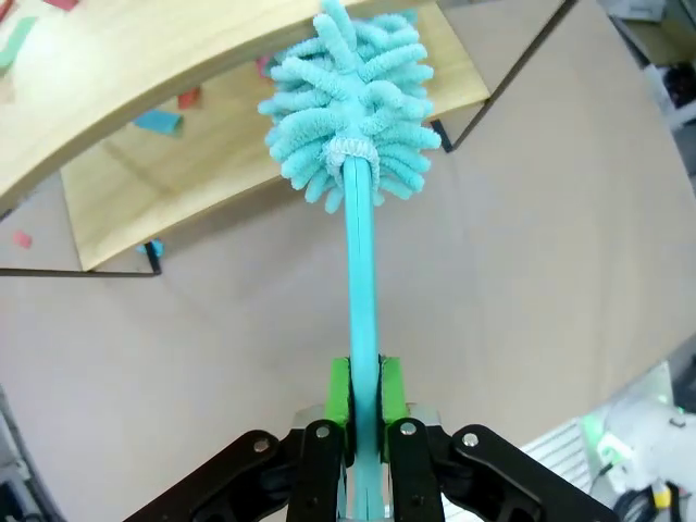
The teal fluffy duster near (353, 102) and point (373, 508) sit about 14.4 cm from each other.
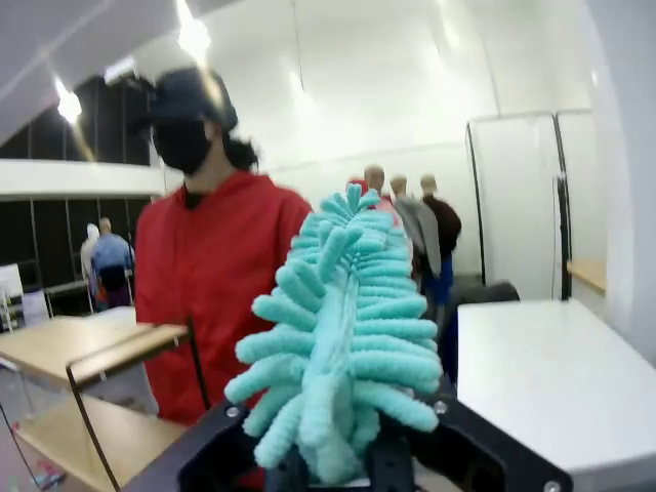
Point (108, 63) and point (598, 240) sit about 414.3 cm from each other.
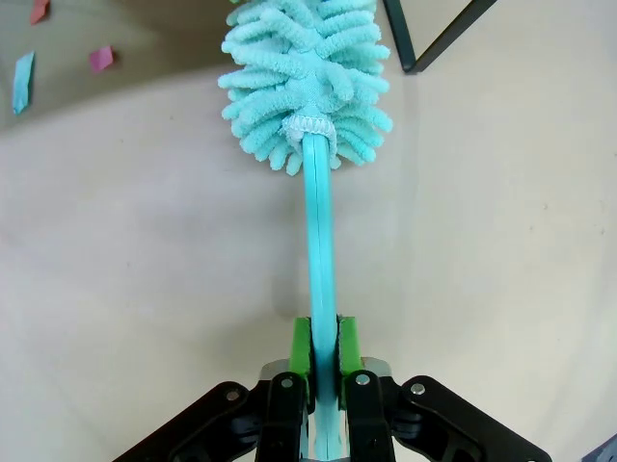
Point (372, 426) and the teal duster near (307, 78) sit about 12.0 cm from each other.
